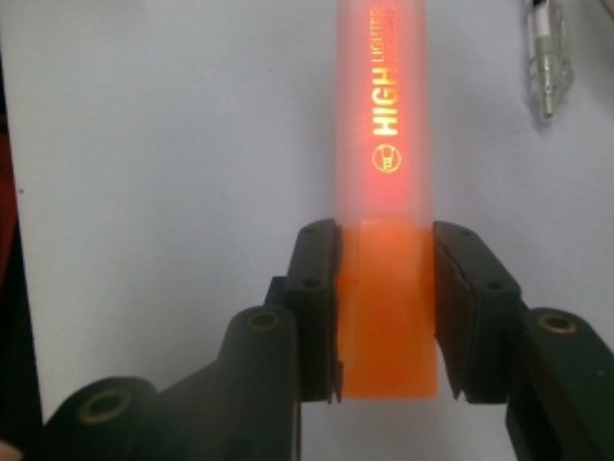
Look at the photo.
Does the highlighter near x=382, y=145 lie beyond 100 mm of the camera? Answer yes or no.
no
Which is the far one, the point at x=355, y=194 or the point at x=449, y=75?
The point at x=449, y=75, it's more distant.
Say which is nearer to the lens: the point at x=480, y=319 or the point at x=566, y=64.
It looks like the point at x=480, y=319 is nearer.
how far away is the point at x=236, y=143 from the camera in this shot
It's about 179 mm away.
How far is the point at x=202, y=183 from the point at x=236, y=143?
Approximately 22 mm.
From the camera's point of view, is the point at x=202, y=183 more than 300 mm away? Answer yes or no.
no
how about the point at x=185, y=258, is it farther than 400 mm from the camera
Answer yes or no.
no
